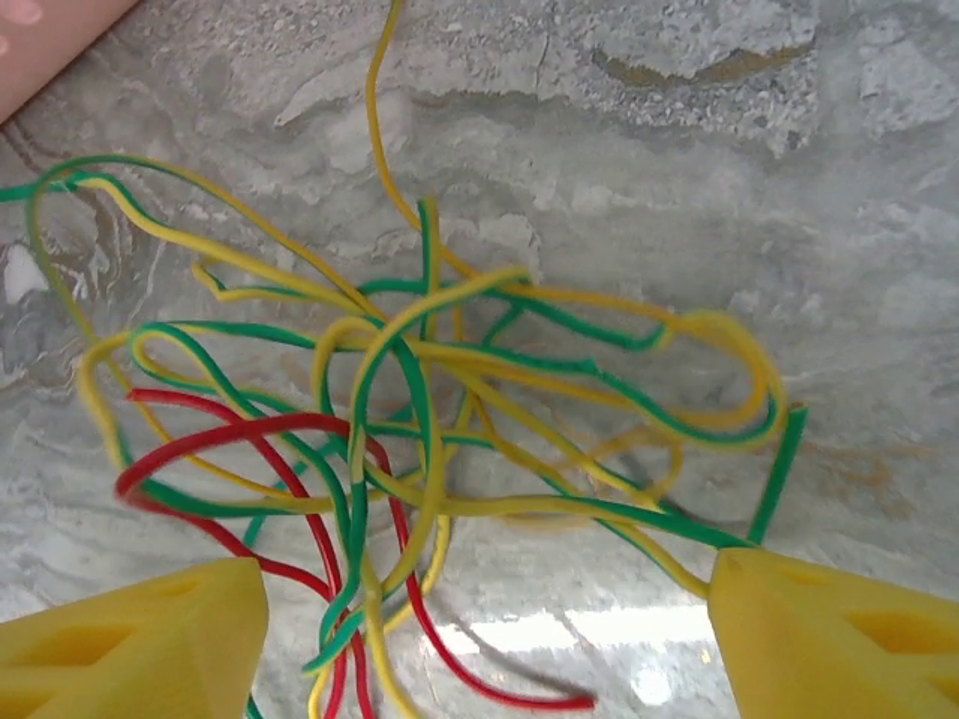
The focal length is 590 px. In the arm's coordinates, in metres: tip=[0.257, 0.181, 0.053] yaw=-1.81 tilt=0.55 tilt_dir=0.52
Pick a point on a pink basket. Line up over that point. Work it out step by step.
Pink basket: pixel (45, 33)
Where the gripper would land: (553, 513)
Gap right in the image ≈ -0.129 m
Gap up in the image ≈ 0.120 m
Image right, in the arm's axes = (cos(yaw), sin(yaw)) = (cos(-1.81), sin(-1.81)) = (-0.237, -0.972)
Image up, in the arm's axes = (-sin(yaw), cos(yaw)) = (0.972, -0.237)
Move = gap right * image right + gap up * image up = -0.129 * (-0.237, -0.972) + 0.120 * (0.972, -0.237) = (0.147, 0.097) m
Goal = tip + move = (0.257, 0.181) + (0.147, 0.097) = (0.404, 0.278) m
Distance to move = sqrt(0.147^2 + 0.097^2) = 0.176 m
Lined up before the move (within 0.02 m)? 0.176 >= 0.02, so no
